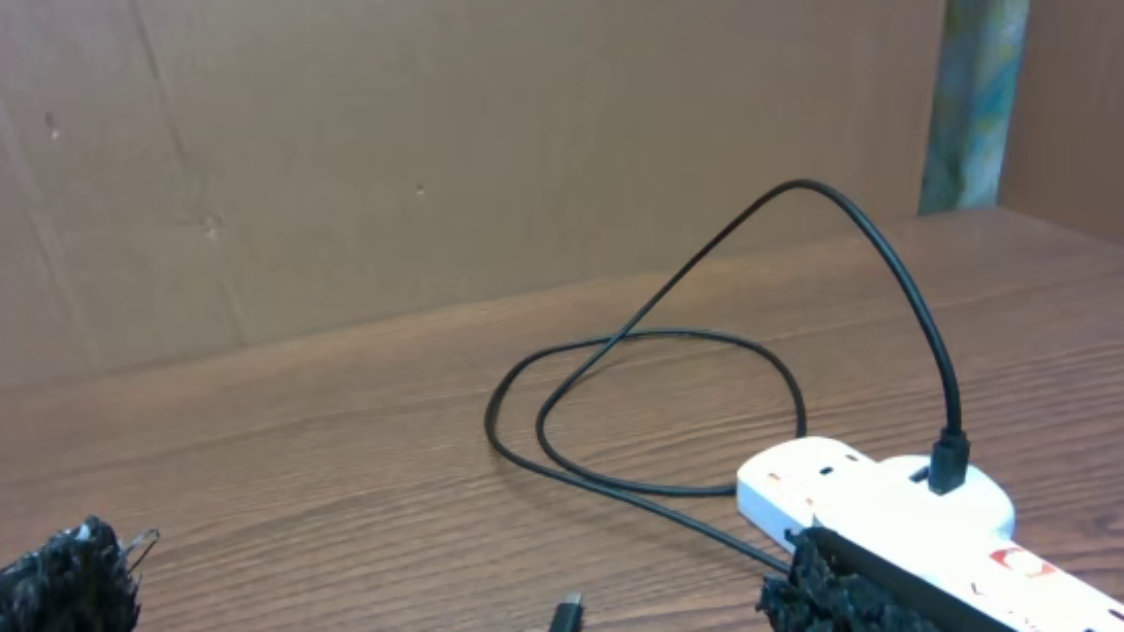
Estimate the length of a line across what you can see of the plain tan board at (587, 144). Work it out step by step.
Real size: about 66.8 cm
Edges: (188, 144), (923, 144)
Size in the image = 923 - 188 = 735 px
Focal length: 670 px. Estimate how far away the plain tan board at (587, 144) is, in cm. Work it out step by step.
Distance from the camera = focal length * real size / size in the image = 670 * 66.8 / 735 = 60.9 cm
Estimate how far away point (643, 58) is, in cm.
57.1
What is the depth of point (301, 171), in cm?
58.6
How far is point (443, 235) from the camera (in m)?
0.62
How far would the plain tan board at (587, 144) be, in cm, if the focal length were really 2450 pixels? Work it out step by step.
Distance from the camera = focal length * real size / size in the image = 2450 * 66.8 / 735 = 222.7 cm
